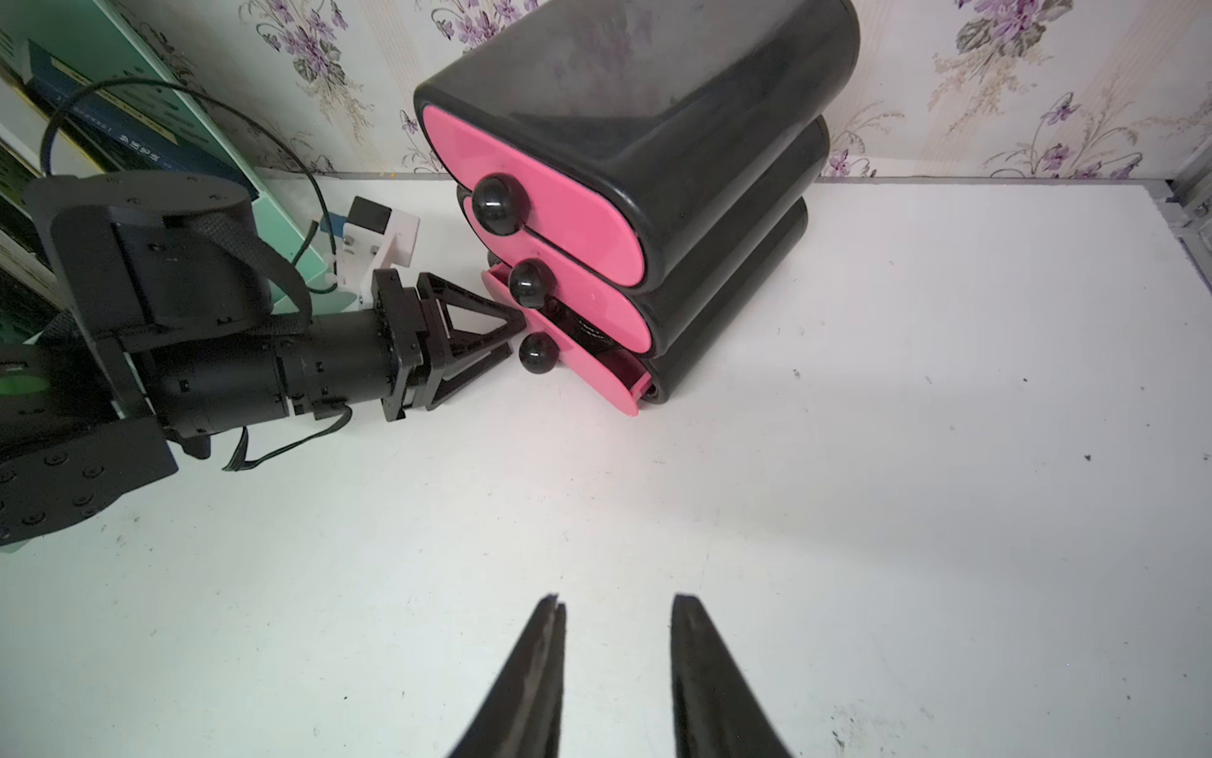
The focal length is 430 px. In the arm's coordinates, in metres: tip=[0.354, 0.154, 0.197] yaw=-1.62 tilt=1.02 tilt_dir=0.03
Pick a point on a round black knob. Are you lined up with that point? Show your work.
Round black knob: pixel (537, 354)
Where the gripper would land if lowered vertically: (651, 644)
Offset right in the picture ≈ -0.078 m
Offset up in the picture ≈ 0.179 m
Picture right, in the arm's axes = (cos(yaw), sin(yaw)) = (cos(-1.62), sin(-1.62)) = (-0.049, -0.999)
Picture up, in the arm's axes = (-sin(yaw), cos(yaw)) = (0.999, -0.049)
Move = offset right · picture right + offset up · picture up = -0.078 · (-0.049, -0.999) + 0.179 · (0.999, -0.049) = (0.183, 0.069) m
Target = tip + move = (0.354, 0.154) + (0.183, 0.069) = (0.537, 0.223) m
Distance to move = √(0.183² + 0.069²) = 0.196 m
Lined up (within 0.02 m)? 0.196 ≥ 0.02, so no
